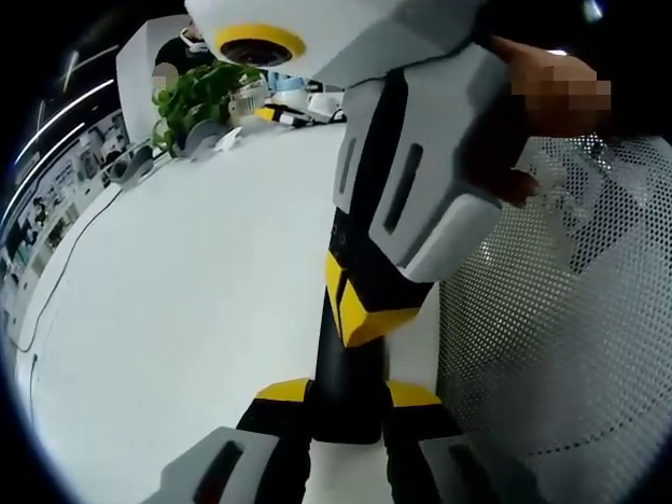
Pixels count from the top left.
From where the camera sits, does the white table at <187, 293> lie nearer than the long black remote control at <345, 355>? No.
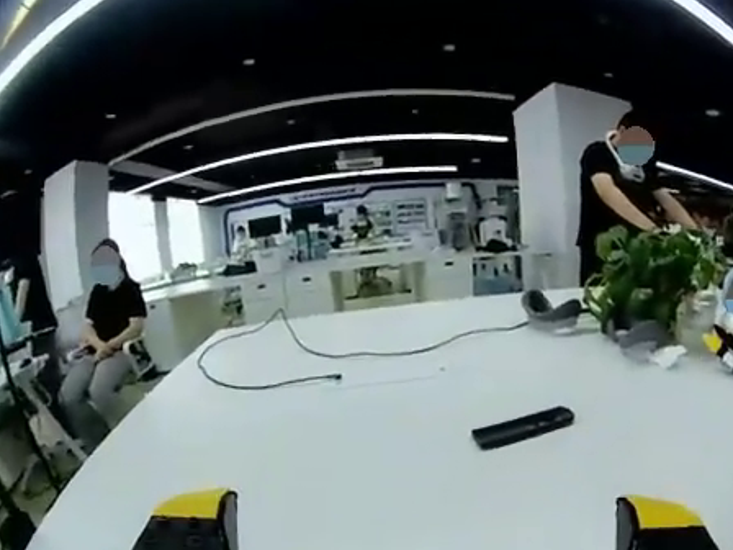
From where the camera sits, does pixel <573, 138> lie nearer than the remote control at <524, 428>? No.
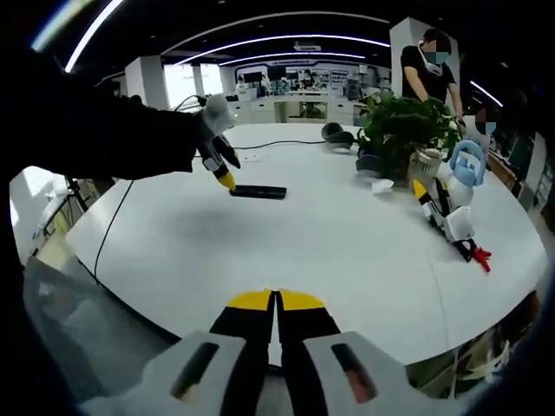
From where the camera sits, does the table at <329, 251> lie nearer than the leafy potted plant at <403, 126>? Yes.
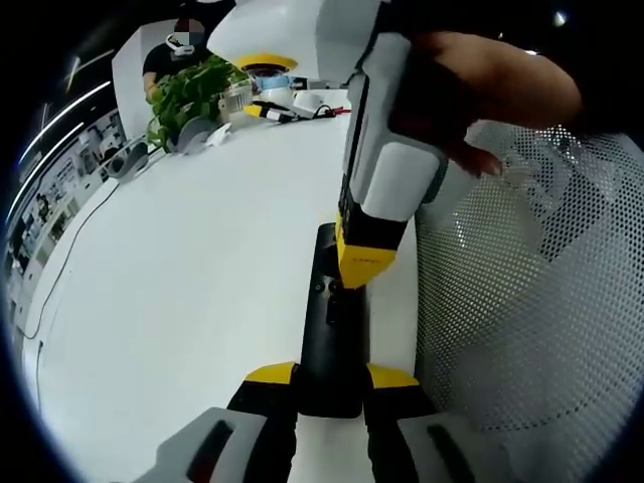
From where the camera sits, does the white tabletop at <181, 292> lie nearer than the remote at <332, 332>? No.
